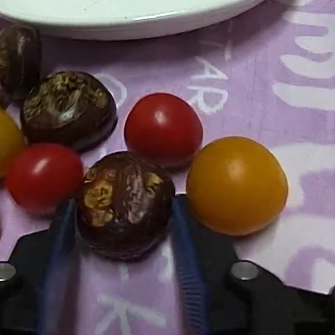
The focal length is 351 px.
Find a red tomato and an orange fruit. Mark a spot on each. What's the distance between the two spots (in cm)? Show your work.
Red tomato: at (43, 178), depth ~ 13.1 cm
Orange fruit: at (237, 185), depth ~ 10.9 cm
Offset across the image ~ 6.8 cm
Depth offset = 13.1 - 10.9 = 2.2 cm
Distance = sqrt(offset across the image**2 + depth offset**2) = sqrt(6.8**2 + 2.2**2) = 7.1 cm
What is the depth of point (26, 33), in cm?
17.1
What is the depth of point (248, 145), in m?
0.119
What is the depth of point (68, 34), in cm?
18.3
